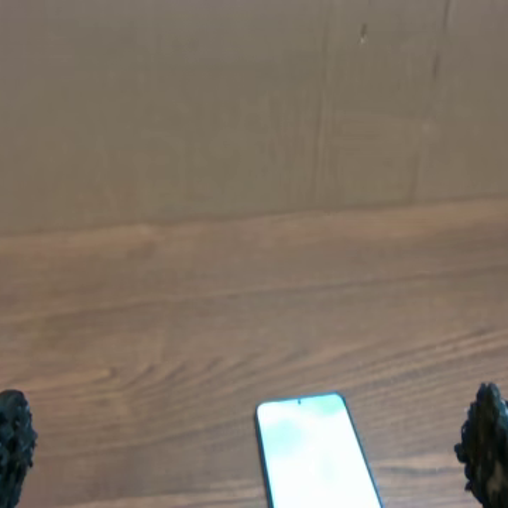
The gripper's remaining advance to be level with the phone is 7 inches.
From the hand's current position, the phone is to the right.
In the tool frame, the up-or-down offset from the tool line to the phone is 8 inches down.
